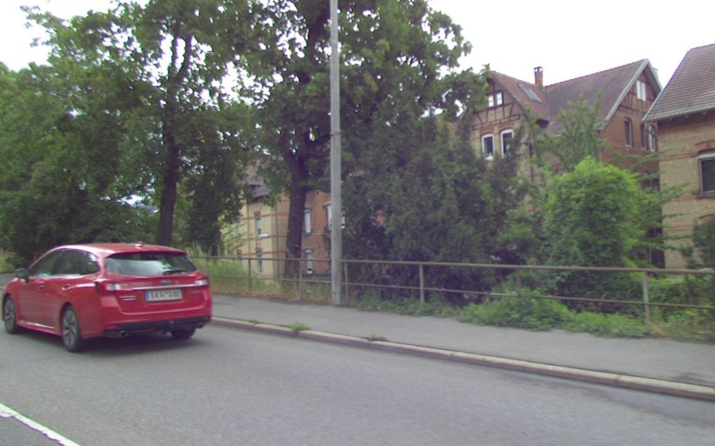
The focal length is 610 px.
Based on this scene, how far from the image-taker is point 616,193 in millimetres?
12243

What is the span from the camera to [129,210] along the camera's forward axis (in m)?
25.2

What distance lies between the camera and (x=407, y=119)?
13723mm

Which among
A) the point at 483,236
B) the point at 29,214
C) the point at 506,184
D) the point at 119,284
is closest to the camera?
the point at 119,284

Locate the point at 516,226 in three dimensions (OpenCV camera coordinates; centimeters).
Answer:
(388, 7, 1449)

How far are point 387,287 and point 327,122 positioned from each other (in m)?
4.80

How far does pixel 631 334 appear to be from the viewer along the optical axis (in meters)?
7.77

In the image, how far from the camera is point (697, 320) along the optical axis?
31.0 feet

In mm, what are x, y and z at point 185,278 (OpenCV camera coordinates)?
(-2195, 696, 8047)

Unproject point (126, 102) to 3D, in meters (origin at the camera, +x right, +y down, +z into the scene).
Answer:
(-7.69, -3.92, 21.16)

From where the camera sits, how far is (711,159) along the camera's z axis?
1031 inches

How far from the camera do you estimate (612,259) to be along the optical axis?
12230 millimetres

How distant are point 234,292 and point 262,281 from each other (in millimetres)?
5595

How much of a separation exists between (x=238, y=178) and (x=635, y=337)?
14.3m

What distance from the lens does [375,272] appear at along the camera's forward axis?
42.1 ft

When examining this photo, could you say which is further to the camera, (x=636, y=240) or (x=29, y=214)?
(x=29, y=214)

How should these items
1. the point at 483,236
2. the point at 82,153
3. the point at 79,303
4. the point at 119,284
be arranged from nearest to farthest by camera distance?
the point at 119,284 < the point at 79,303 < the point at 483,236 < the point at 82,153

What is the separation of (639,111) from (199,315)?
3281 centimetres

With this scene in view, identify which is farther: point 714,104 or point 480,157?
point 714,104

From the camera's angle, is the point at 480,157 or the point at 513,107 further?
the point at 513,107

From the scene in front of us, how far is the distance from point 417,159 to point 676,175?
1977cm

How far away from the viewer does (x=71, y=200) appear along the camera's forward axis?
86.9ft

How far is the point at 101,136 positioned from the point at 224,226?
4906 millimetres
